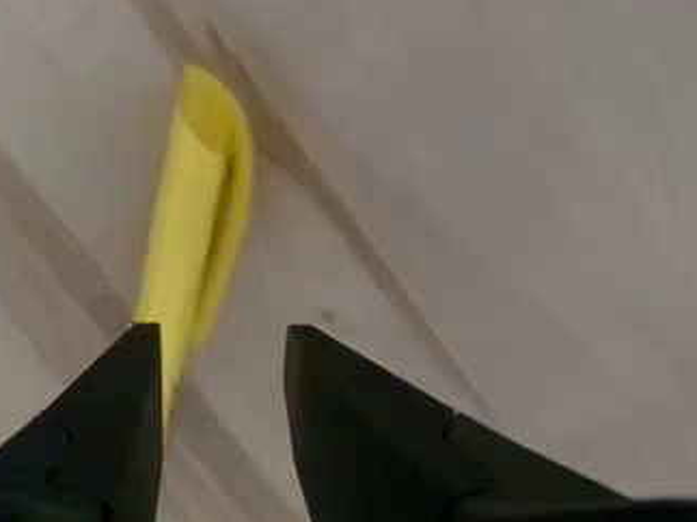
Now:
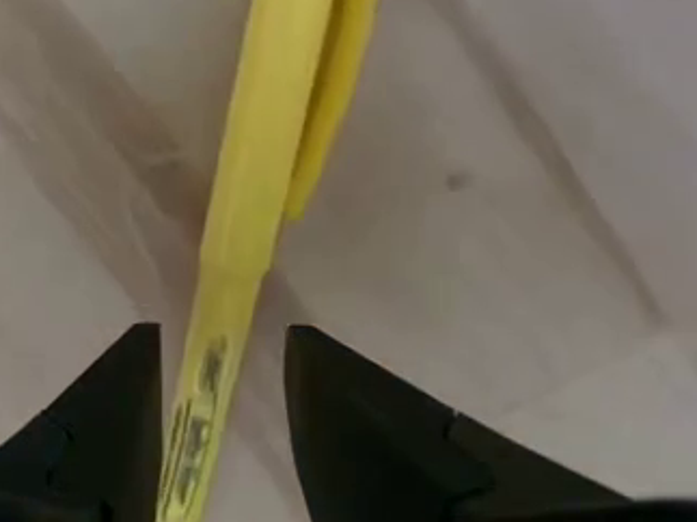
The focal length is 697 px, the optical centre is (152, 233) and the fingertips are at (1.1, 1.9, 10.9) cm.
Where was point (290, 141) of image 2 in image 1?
[191, 283]
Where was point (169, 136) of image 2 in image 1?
[104, 278]
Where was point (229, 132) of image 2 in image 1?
[147, 276]
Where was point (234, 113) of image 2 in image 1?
[149, 268]
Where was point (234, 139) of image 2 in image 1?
[149, 288]
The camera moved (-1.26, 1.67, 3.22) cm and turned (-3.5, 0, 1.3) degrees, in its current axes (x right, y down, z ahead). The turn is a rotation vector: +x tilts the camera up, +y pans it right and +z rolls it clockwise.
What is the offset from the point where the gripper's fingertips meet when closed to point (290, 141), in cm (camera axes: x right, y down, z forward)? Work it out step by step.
Same point in image 1: (191, 283)
Lens distortion: small
Without the rotation = (191, 283) rotated by (3.5, 0, -1.3) degrees = (192, 239)
Parallax in x = 192 - 290 = -98 px
Pixels from centre = 192 - 152 = 40 px
Depth = (focal length * move right - pixels from centre * move ahead) / parallax = (697 * (-1.26) - 40 * 3.22) / (-98) = (-878.22 - 128.8) / (-98) = -1007.02 / (-98) = 10.3 cm
Right of the camera = (x - centre x) * depth / focal length = (290 - 152) * 10.3 / 697 = 2.0 cm
Down from the camera = (y - centre y) * depth / focal length = (141 - 233) * 10.3 / 697 = -1.4 cm
Offset = (right, down, depth) - fingertips = (2.0, -1.4, 10.3) - (1.1, 1.9, 10.9) = (0.9, -3.3, -0.6) cm
If I closed now, would that point be between the fingertips? no
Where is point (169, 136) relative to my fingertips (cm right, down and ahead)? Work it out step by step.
Same point in image 1: (104, 278)
Lens distortion: small
Without the rotation = (104, 278) rotated by (3.5, 0, -1.3) degrees = (105, 236)
Parallax in y = 236 - 136 = 100 px
Pixels from centre = 236 - 233 = 3 px
Depth = (focal length * move down - pixels from centre * move ahead) / parallax = (697 * 1.67 - 3 * 3.22) / 100 = (1163.99 - 9.66) / 100 = 1154.33 / 100 = 11.5 cm
Right of the camera = (x - centre x) * depth / focal length = (169 - 152) * 11.5 / 697 = 0.3 cm
Down from the camera = (y - centre y) * depth / focal length = (136 - 233) * 11.5 / 697 = -1.6 cm
Offset = (right, down, depth) - fingertips = (0.3, -1.6, 11.5) - (1.1, 1.9, 10.9) = (-0.8, -3.5, 0.6) cm
If I closed now, would that point be between the fingertips? no
